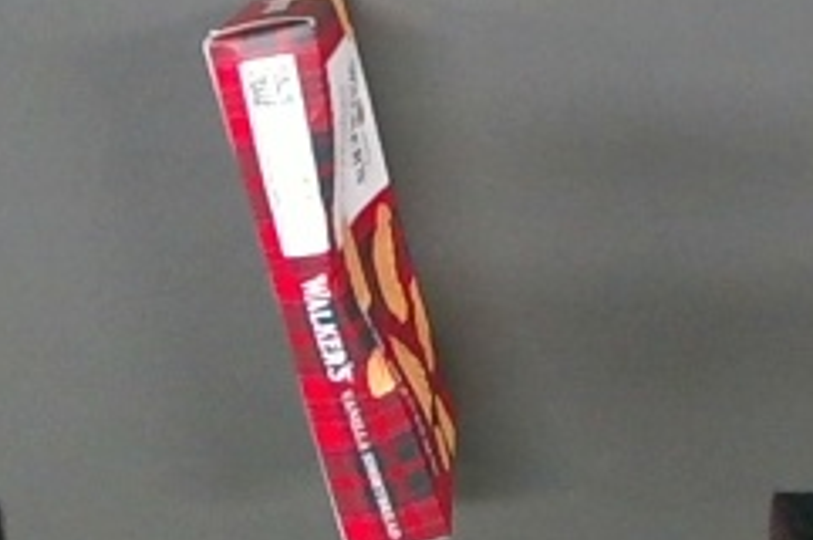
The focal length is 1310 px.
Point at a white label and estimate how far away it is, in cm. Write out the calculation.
Location: (268, 82)
Edge pixels: (265, 60), (306, 255)
Apparent size = sqrt((306 - 265)^2 + (255 - 60)^2) = 199 px
Real size ≈ 7.4 cm
Depth = focal length * real size / apparent size = 1310 * 7.4 / 199 = 48.7 cm
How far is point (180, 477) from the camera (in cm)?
61.5
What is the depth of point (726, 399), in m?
0.603
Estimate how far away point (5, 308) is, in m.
0.600
